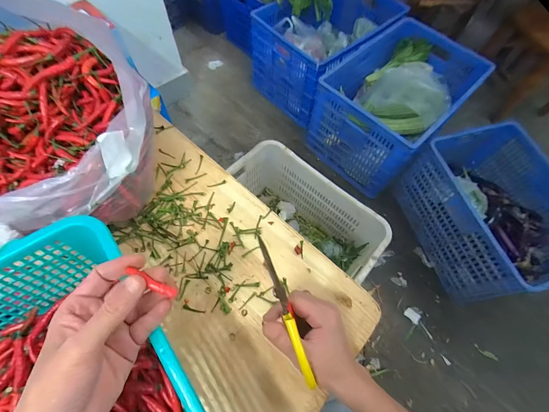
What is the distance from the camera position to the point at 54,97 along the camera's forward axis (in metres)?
0.406

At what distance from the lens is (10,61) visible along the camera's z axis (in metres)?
0.397

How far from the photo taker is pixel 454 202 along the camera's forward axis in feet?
3.356

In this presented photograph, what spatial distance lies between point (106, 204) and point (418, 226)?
1.253 m

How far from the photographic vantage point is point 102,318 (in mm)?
216

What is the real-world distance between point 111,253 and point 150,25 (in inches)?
49.56

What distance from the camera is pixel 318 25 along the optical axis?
1.676 meters

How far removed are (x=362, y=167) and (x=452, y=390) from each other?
92.4cm

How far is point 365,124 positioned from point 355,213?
35.3 cm

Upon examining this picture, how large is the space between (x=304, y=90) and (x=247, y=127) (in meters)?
0.355

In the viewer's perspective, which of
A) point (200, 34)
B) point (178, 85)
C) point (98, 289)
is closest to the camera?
point (98, 289)

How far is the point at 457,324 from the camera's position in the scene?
3.778ft

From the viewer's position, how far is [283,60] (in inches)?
52.29

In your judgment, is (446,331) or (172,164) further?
(446,331)

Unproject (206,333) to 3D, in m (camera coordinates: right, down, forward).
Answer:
(-0.094, 0.175, 0.380)

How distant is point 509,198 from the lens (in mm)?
1205

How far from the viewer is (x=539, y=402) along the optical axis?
0.963 meters

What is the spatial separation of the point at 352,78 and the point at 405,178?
21.34 inches

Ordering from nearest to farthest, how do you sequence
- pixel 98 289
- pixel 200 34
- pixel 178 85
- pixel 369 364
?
pixel 98 289
pixel 369 364
pixel 178 85
pixel 200 34

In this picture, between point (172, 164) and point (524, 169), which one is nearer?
point (172, 164)

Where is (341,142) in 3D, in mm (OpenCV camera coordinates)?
(304, -290, 1262)

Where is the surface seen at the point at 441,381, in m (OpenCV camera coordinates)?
(0.619, 0.654, 1.028)
